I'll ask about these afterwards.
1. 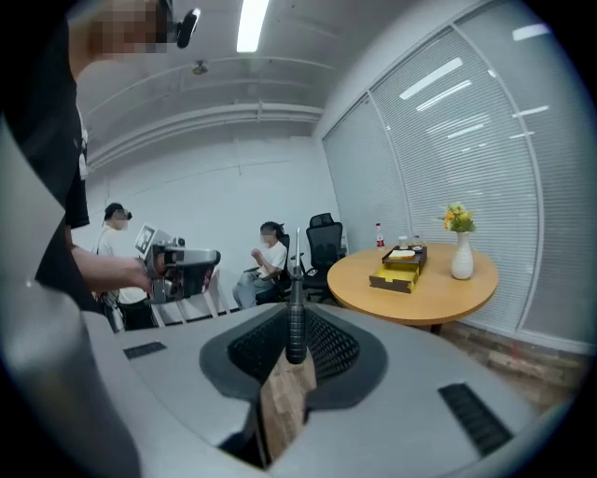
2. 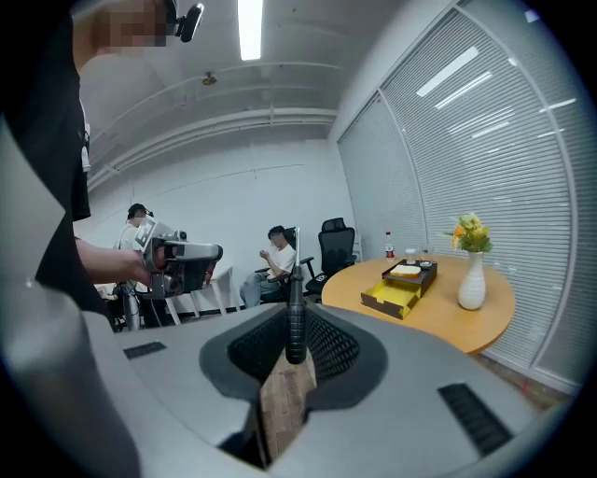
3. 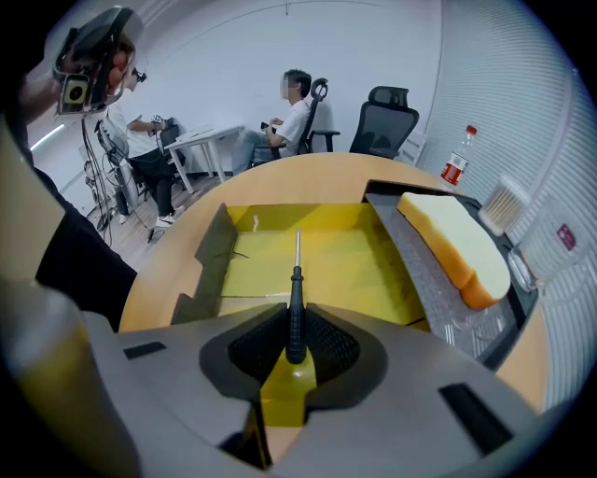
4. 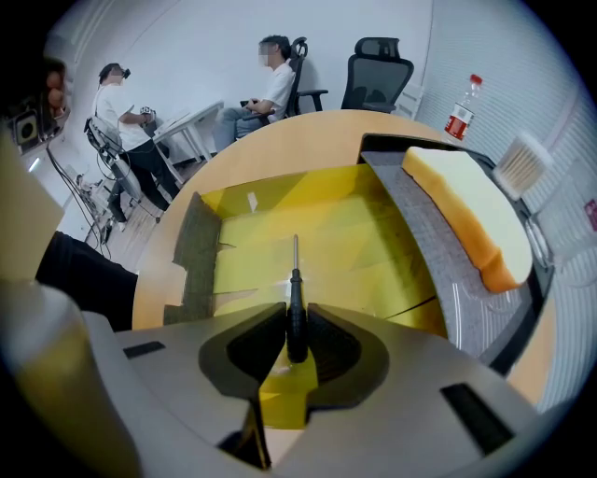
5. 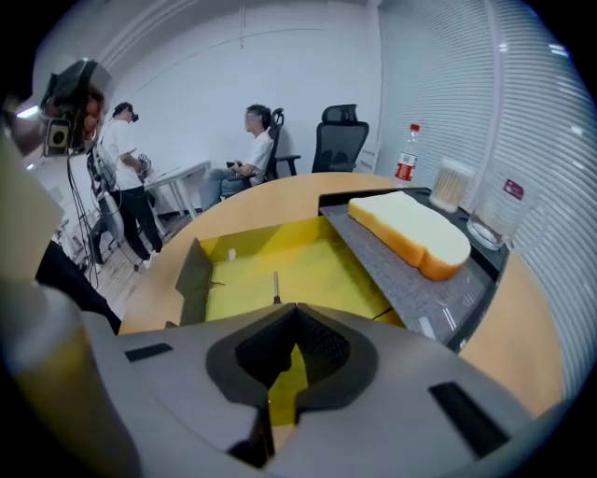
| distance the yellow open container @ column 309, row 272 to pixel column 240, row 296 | 0.1 meters. |
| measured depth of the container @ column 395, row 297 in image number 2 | 0.5 meters. |
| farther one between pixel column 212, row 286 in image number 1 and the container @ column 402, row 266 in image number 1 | Pixel column 212, row 286 in image number 1. |
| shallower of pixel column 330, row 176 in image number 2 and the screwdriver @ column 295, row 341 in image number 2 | The screwdriver @ column 295, row 341 in image number 2. |
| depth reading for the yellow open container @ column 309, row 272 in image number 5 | 0.2 meters. |
